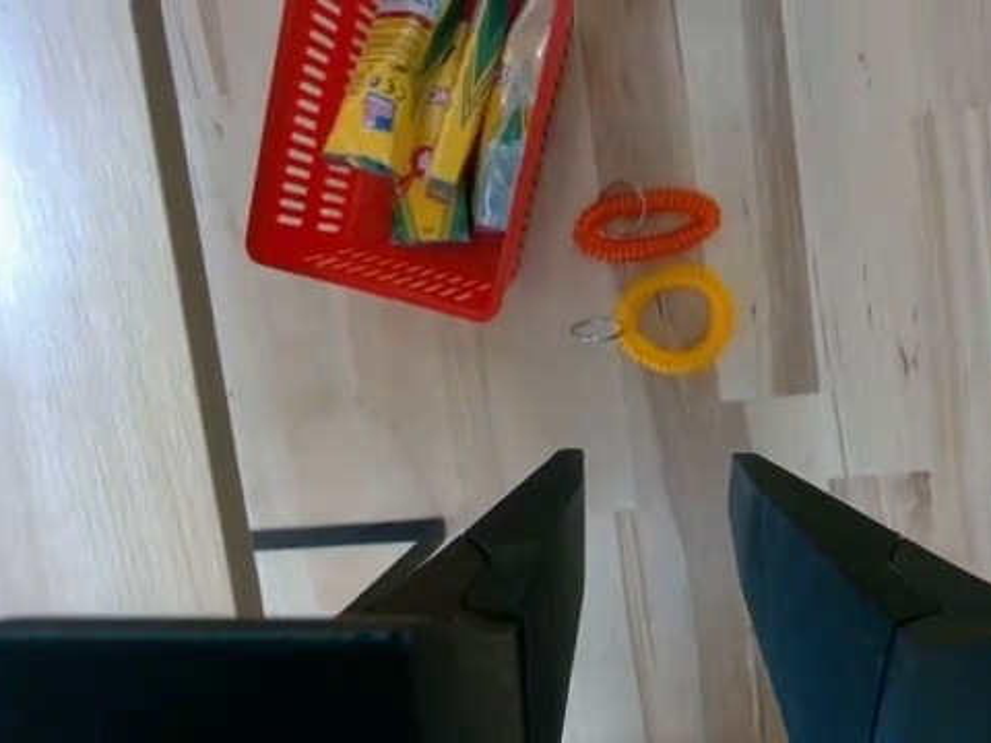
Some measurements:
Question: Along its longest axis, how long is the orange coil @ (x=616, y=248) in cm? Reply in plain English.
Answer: That's around 6.5 cm.

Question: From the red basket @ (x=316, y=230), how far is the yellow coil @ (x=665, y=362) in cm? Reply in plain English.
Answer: Around 17.2 cm, point to point.

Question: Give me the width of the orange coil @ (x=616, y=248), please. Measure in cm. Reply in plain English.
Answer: 2.8 cm or so.

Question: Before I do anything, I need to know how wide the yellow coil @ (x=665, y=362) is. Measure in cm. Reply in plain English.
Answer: It measures about 5.2 cm.

